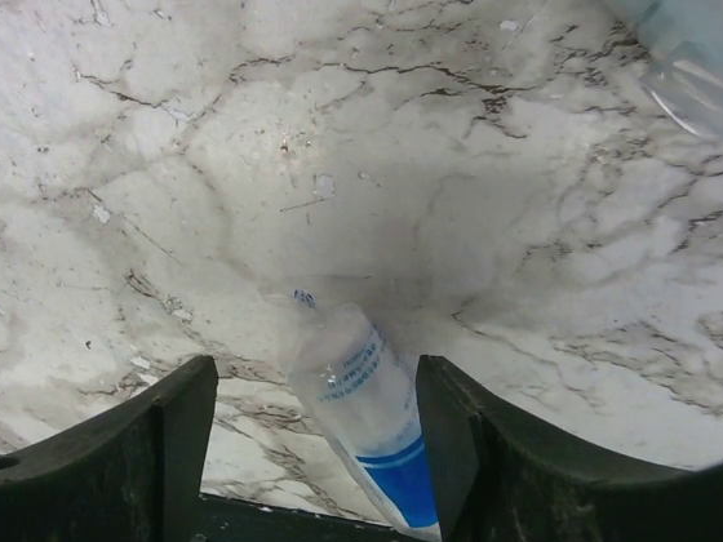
The side offset from the fingertips to the tube at (363, 417) works out to 0.6 inches to the right.
